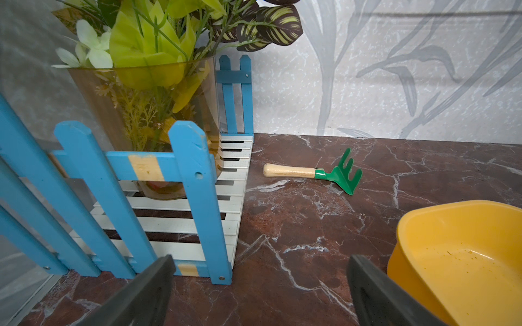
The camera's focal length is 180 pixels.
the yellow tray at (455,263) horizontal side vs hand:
Right
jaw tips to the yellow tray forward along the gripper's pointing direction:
7.1 centimetres
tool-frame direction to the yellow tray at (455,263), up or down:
Down
